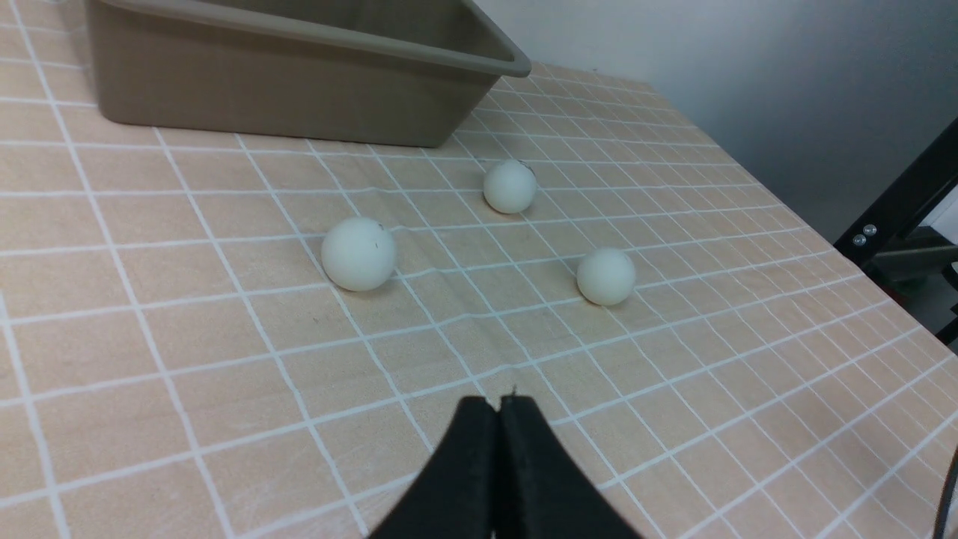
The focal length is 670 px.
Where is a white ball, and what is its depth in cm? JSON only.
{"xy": [357, 253], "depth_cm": 33.8}
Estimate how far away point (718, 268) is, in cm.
59.7
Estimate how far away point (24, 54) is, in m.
0.382
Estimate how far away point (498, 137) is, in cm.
59.5
